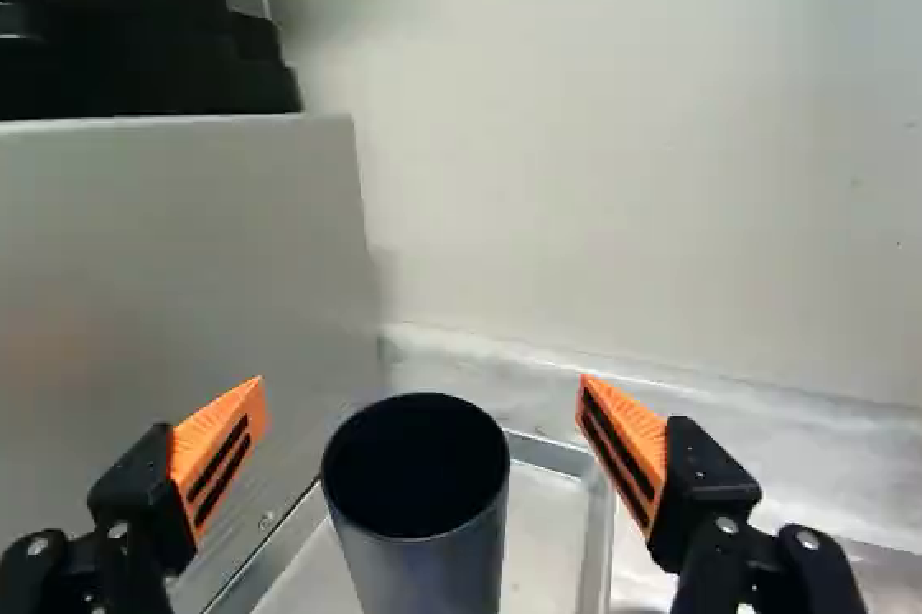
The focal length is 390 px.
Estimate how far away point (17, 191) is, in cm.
14.8
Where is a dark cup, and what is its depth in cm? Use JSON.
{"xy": [433, 578], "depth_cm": 15.9}
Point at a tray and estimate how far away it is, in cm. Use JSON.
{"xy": [544, 544], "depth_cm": 31.2}
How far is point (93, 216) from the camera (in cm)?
17.1
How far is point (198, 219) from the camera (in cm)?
21.5
